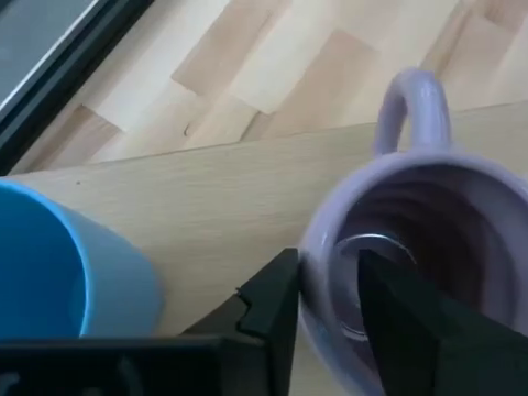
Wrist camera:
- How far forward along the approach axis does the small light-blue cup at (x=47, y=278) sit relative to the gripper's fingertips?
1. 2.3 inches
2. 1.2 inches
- 1
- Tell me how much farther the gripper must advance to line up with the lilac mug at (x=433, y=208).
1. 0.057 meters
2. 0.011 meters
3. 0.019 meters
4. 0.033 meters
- 4
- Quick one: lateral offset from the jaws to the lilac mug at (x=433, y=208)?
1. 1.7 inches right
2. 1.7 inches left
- 1
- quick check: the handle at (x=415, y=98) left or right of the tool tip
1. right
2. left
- 1
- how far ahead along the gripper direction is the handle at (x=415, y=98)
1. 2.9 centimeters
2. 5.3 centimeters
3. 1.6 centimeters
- 1
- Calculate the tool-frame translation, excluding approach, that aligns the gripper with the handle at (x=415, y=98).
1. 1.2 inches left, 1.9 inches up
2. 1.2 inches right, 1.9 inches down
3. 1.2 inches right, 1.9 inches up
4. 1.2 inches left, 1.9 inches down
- 3
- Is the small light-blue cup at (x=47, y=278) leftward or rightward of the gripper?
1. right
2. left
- 2
